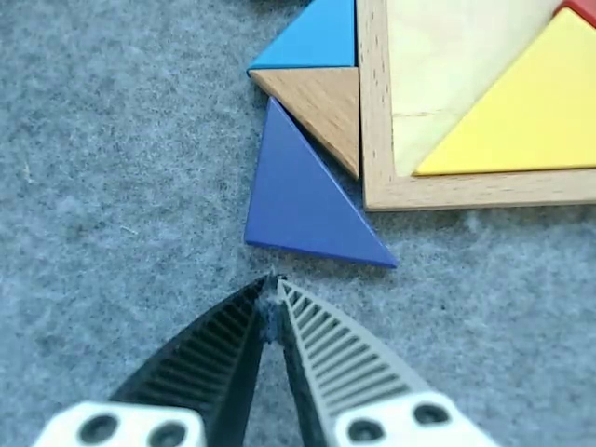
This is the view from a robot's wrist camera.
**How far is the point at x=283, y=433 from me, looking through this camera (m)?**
That's 0.127 m.

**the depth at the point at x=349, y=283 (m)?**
Looks like 0.130 m.

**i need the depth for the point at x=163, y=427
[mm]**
It's roughly 71 mm from the lens.

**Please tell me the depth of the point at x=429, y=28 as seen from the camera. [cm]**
13.2 cm, roughly.

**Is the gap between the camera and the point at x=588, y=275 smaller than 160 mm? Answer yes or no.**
yes

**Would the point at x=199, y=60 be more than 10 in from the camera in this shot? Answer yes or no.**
no

